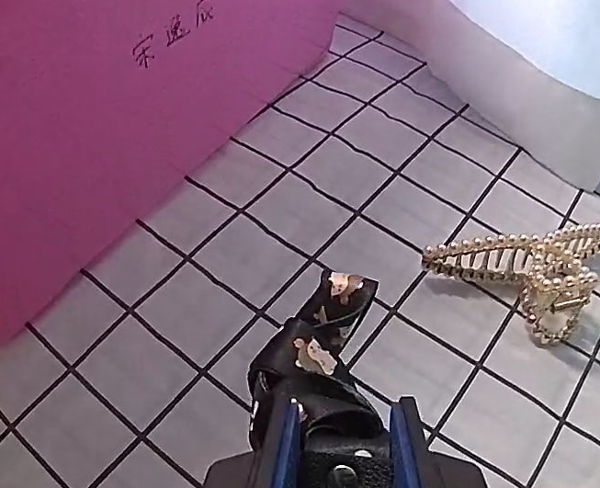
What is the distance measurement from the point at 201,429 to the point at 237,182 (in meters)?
0.140

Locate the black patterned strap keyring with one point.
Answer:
(335,467)

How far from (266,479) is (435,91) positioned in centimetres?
33.5

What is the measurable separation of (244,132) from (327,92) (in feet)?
0.221

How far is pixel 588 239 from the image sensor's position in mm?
271

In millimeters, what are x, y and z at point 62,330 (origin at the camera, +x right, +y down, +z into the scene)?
(-113, 40, 249)

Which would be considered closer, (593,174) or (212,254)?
(212,254)

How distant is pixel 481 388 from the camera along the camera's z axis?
0.238m

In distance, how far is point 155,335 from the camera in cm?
24.9

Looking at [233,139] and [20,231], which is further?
[233,139]

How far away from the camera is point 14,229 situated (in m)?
0.206

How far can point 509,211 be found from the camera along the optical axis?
30.3 centimetres

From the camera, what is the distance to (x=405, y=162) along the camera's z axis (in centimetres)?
32.4

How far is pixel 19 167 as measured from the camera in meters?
0.190

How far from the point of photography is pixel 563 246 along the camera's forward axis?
0.250 metres

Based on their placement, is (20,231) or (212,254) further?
(212,254)

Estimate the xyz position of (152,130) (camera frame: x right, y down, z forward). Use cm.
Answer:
(-6.8, -5.3, 25.1)

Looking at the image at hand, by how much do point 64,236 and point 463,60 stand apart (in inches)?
10.40
